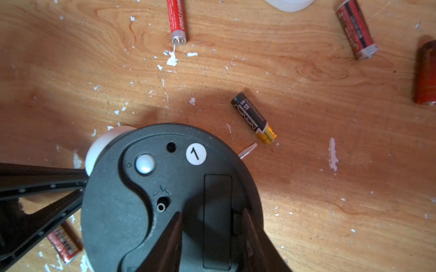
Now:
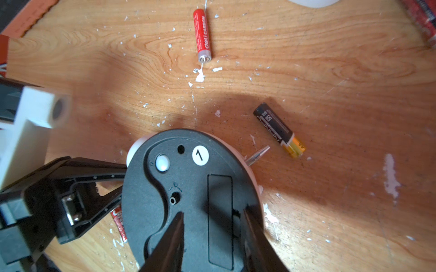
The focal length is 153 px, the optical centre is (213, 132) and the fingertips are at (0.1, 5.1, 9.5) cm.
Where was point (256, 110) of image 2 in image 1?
[234, 99]
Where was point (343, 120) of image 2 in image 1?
[303, 111]
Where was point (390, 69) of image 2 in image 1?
[333, 72]
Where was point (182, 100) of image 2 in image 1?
[149, 84]
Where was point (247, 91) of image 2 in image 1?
[224, 80]
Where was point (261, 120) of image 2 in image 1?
[239, 108]
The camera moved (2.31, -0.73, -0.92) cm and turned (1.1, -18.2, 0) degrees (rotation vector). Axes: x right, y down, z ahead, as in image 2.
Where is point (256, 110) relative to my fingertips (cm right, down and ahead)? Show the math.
Same point in image 1: (234, 99)
Lens distortion: small
Corrected for the turn = (234, 99) rotated by (-1.1, 18.2, 0) degrees = (287, 99)
Disparity in x = 287 - 256 = 31 px
Pixels from centre = 287 - 213 = 74 px
Depth = (focal length · move right - pixels from centre · move ahead) / disparity = (153 · 2.31 - 74 · (-0.92)) / 31 = (353.43 - (-68.08)) / 31 = 421.51 / 31 = 13.6 cm
Right of the camera = (x - centre x) · depth / focal length = (256 - 213) · 13.6 / 153 = 3.8 cm
Down from the camera = (y - centre y) · depth / focal length = (110 - 132) · 13.6 / 153 = -2.0 cm
From the fingertips = (right, down, depth) - fingertips = (3.8, -2.0, 13.6) - (0.1, 5.1, 9.5) = (3.7, -7.1, 4.1) cm
Is that point where the fingertips would close? no
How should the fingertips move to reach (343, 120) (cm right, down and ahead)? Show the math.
Same point in image 1: (303, 111)
Lens distortion: small
Corrected for the turn = (303, 111) rotated by (-1.1, 18.2, 0) degrees = (386, 108)
Disparity in x = 386 - 343 = 43 px
Pixels from centre = 386 - 213 = 173 px
Depth = (focal length · move right - pixels from centre · move ahead) / disparity = (153 · 2.31 - 173 · (-0.92)) / 43 = (353.43 - (-159.16)) / 43 = 512.59 / 43 = 11.9 cm
Right of the camera = (x - centre x) · depth / focal length = (343 - 213) · 11.9 / 153 = 10.1 cm
Down from the camera = (y - centre y) · depth / focal length = (120 - 132) · 11.9 / 153 = -0.9 cm
From the fingertips = (right, down, depth) - fingertips = (10.1, -0.9, 11.9) - (0.1, 5.1, 9.5) = (10.0, -6.0, 2.4) cm
Is that point where the fingertips would close? no
